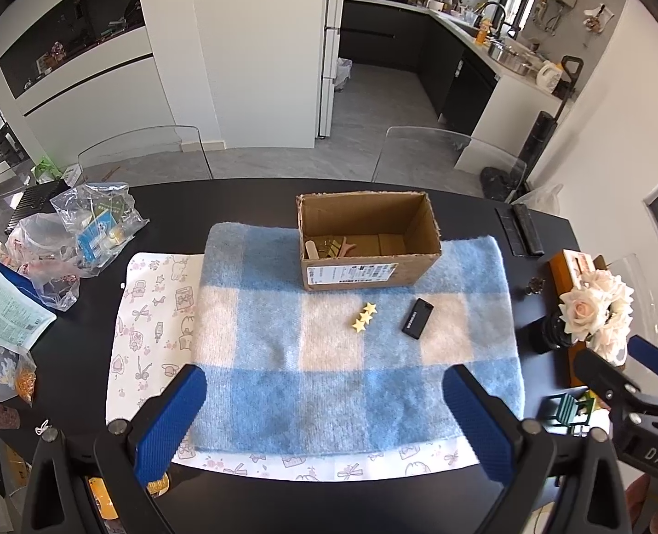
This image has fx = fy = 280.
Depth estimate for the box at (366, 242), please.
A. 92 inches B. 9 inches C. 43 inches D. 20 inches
D. 20 inches
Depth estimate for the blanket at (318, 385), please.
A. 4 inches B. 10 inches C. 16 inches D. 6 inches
C. 16 inches
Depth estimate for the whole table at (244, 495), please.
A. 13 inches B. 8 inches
A. 13 inches
